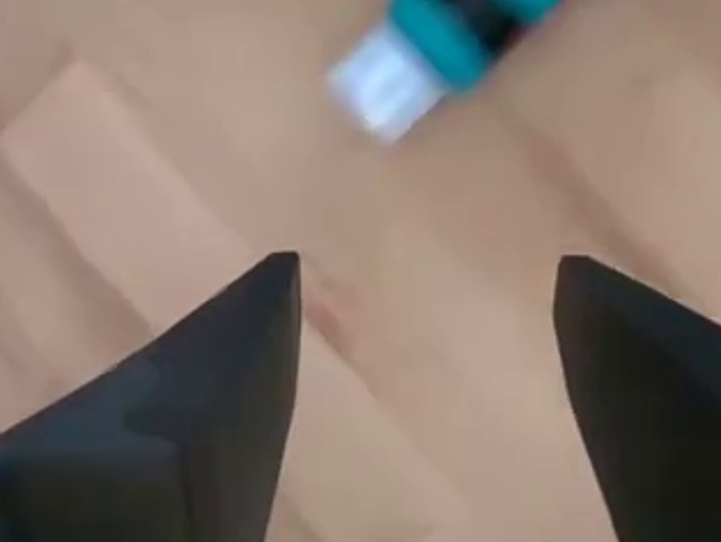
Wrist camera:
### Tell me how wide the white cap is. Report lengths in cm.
2.6 centimeters

